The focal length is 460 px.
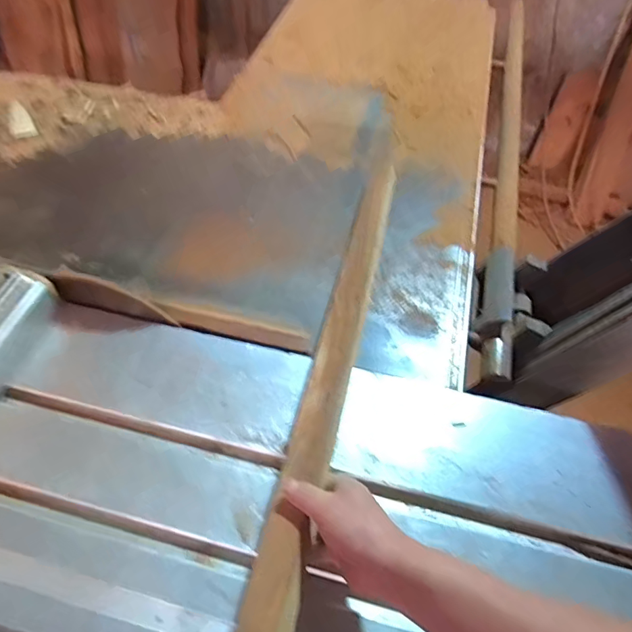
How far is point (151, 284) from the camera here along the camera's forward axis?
0.669 metres

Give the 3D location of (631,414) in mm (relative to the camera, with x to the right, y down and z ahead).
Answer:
(1070, 337, 1543)

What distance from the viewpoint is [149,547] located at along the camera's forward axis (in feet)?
1.495

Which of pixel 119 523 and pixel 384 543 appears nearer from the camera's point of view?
pixel 384 543

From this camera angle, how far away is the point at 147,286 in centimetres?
66.5

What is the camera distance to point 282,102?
935mm

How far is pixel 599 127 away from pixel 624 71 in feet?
0.802

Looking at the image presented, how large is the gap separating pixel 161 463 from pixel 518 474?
41.0 cm

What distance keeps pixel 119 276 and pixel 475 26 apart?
1.028m

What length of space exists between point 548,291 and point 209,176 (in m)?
0.603

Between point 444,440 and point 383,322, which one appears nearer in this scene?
point 444,440

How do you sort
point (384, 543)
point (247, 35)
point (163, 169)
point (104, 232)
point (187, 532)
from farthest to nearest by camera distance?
1. point (247, 35)
2. point (163, 169)
3. point (104, 232)
4. point (187, 532)
5. point (384, 543)

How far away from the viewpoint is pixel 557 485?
503 mm

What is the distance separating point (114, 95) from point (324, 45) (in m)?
0.484

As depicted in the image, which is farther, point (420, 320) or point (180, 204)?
point (180, 204)

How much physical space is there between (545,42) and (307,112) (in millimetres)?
1445

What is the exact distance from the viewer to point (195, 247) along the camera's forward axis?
721mm

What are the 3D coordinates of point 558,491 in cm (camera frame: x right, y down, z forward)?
(27.1, 19.7, 50.0)

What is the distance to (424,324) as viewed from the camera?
2.107 ft

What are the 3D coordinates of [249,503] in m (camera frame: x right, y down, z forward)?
(-0.073, 0.206, 0.482)

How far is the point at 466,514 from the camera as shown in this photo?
49.7cm

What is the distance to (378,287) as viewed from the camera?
674mm

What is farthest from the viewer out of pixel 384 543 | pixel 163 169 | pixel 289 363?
pixel 163 169
